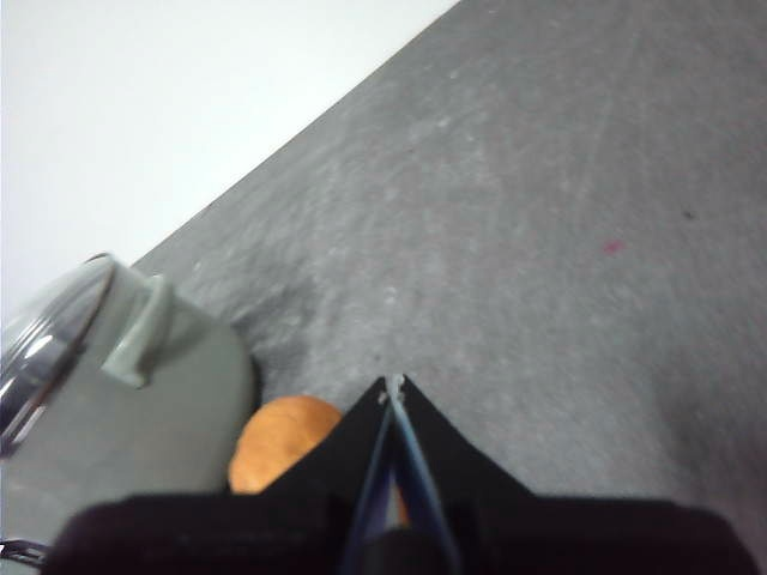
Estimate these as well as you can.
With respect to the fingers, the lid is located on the left.
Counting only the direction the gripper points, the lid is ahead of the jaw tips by 10.8 in.
